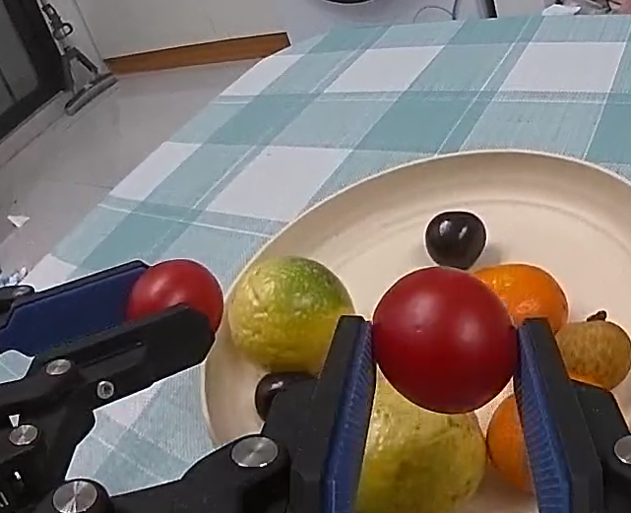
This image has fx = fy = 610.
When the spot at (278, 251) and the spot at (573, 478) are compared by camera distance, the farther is the spot at (278, 251).
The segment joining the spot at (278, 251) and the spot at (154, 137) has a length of 160.5 centimetres.
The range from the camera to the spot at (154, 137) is 178.2 centimetres.
